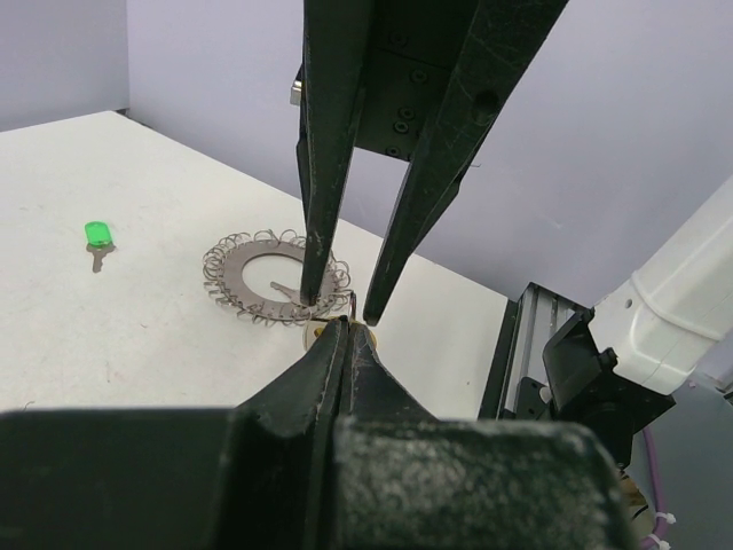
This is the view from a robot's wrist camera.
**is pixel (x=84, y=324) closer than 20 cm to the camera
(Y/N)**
N

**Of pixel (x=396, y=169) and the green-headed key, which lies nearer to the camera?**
The green-headed key

